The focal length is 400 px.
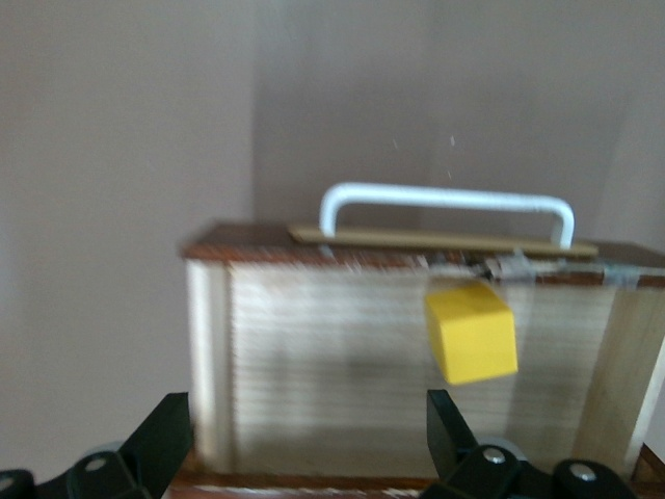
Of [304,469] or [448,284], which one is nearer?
[448,284]

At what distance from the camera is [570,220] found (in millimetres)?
259

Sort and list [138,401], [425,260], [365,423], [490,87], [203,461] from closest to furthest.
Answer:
[425,260]
[203,461]
[365,423]
[490,87]
[138,401]

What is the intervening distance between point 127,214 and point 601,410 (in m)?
0.464

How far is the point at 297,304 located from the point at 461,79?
0.829ft

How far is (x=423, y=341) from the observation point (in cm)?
31.8

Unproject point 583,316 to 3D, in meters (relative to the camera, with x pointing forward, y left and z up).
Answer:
(0.314, -0.196, -0.052)

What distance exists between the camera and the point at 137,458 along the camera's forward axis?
0.113 meters

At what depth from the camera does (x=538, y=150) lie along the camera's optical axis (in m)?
0.391

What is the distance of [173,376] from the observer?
0.471 meters

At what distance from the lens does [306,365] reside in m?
0.325

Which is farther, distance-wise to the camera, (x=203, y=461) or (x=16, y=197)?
(x=16, y=197)

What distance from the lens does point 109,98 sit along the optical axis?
1.203 ft

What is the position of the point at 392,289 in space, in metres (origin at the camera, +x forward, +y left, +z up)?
(0.304, -0.043, -0.029)

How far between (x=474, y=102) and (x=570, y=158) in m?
0.115

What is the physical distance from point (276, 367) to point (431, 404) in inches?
8.10

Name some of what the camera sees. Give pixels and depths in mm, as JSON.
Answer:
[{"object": "yellow block", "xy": [473, 333], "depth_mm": 259}]

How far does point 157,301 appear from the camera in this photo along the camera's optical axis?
438mm
